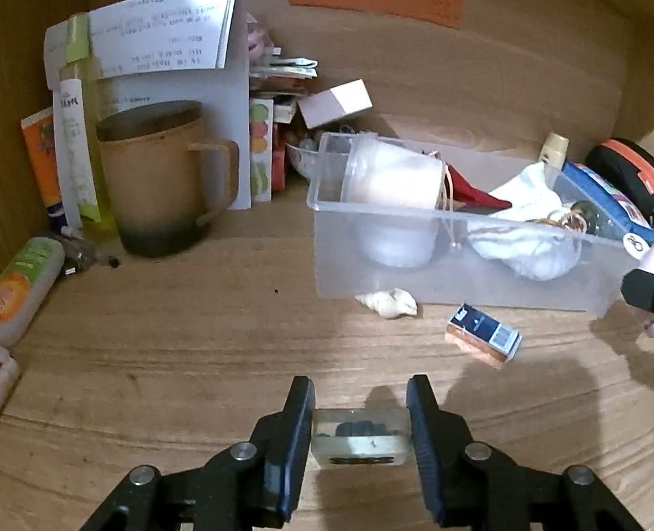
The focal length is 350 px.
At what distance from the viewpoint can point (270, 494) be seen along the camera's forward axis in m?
0.064

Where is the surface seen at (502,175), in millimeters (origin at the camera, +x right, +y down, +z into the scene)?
(184, -100, 328)

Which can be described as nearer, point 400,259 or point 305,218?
point 400,259

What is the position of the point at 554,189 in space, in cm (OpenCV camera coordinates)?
(24.5, -9.0, 31.4)

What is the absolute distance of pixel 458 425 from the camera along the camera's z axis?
0.272ft

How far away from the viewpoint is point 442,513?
0.185 ft

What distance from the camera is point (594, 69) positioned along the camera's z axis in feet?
1.146

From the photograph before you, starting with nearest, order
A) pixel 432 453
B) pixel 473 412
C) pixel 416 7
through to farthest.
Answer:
pixel 432 453 < pixel 473 412 < pixel 416 7

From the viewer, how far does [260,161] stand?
12.74 inches

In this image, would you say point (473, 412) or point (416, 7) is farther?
point (416, 7)

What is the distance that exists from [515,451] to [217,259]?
0.248 m

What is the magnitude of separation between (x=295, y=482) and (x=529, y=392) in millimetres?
171

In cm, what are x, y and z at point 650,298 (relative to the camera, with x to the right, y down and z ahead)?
(15.5, 1.1, 11.2)

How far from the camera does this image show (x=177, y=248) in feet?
0.887

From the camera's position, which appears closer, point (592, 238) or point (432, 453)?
point (432, 453)

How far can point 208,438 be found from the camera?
0.150 meters

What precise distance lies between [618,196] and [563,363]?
0.999 feet

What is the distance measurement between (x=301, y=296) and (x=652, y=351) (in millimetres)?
312

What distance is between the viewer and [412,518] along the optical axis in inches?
4.72

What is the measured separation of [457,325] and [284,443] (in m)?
0.166

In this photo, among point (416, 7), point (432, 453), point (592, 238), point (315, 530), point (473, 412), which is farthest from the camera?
point (416, 7)

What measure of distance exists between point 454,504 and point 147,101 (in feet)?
1.145

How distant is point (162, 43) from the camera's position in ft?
0.669
